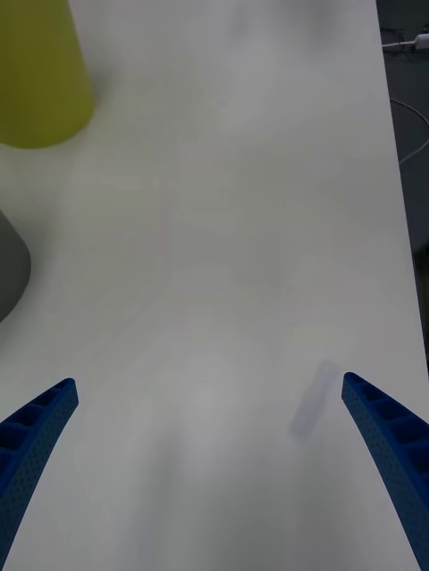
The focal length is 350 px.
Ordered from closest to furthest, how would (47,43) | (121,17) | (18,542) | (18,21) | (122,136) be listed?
(18,542)
(18,21)
(47,43)
(122,136)
(121,17)

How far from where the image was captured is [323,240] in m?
0.405

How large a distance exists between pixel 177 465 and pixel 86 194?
1.100 feet

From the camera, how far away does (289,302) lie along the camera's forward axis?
374 millimetres

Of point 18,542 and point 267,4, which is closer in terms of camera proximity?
point 18,542

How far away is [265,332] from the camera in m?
0.360

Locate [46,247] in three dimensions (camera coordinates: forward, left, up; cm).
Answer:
(41.6, 19.8, 4.7)

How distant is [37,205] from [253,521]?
423 mm

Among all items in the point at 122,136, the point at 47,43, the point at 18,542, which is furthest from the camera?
the point at 122,136

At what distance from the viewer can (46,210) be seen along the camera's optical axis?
44.0 cm

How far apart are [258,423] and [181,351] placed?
101mm

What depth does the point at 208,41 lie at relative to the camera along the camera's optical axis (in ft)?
1.896

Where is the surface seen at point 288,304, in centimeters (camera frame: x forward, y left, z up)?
(37.3, -7.9, -1.8)

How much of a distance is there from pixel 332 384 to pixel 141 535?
211 millimetres

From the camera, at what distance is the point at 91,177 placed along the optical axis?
46.0cm

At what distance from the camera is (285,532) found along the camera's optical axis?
28.4cm

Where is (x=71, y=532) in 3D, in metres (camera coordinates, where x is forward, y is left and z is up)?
(0.290, 0.118, -0.205)

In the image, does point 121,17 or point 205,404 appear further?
point 121,17

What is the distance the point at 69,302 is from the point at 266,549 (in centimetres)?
29.8

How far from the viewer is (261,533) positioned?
0.935 ft

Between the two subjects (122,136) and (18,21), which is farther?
(122,136)

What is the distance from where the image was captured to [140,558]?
0.281 metres

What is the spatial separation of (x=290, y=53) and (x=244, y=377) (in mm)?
518
